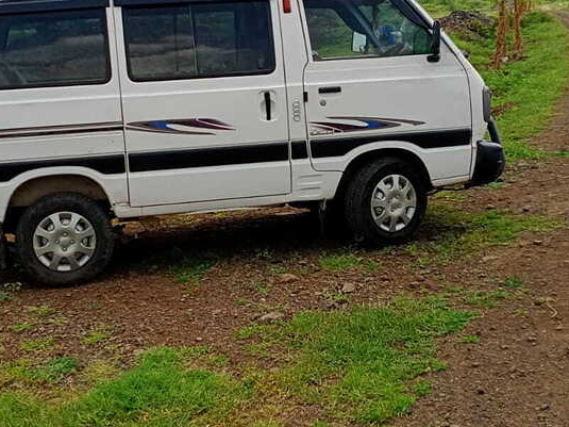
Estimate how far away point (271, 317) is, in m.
4.812
